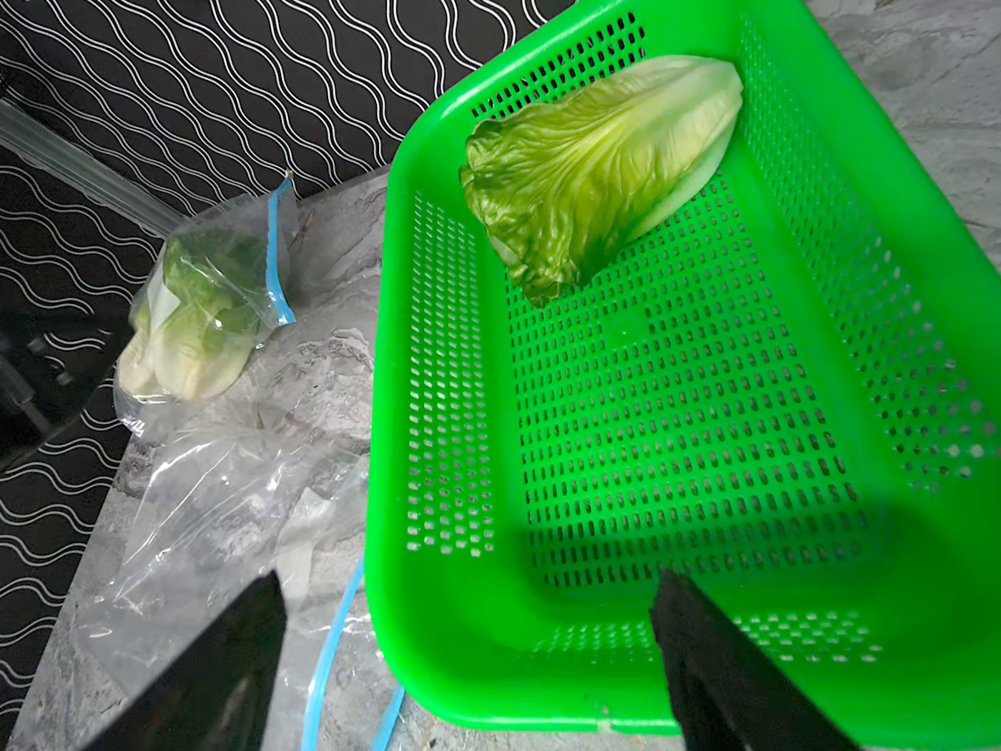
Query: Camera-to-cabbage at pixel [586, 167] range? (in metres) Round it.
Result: Around 0.26 metres.
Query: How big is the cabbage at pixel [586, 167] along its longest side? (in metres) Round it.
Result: I'd put the cabbage at pixel [586, 167] at 0.16 metres.
